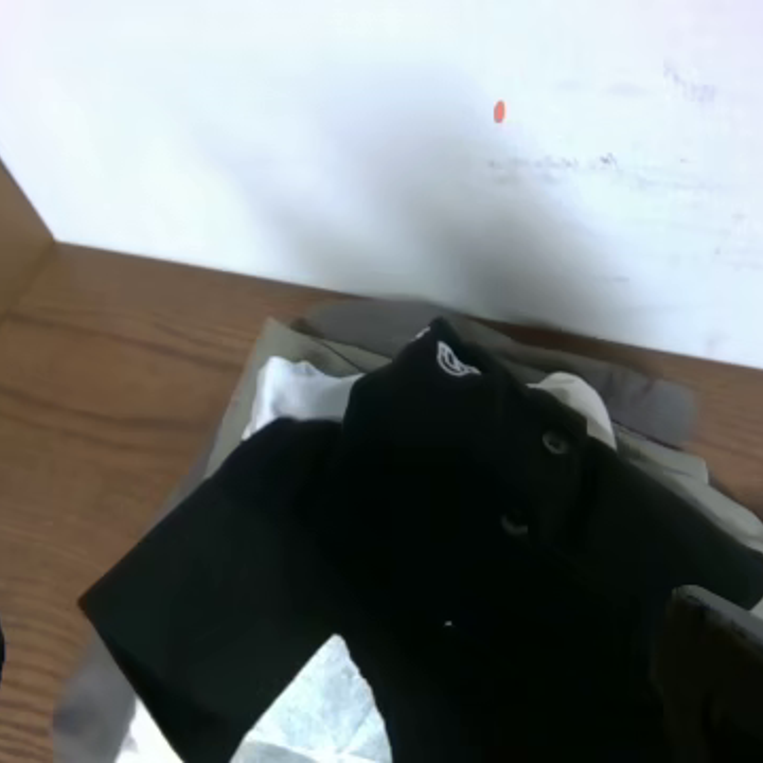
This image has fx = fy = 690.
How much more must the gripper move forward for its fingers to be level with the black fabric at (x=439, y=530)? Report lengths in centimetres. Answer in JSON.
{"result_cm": 12.9}

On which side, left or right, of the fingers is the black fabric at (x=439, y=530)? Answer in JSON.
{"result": "right"}

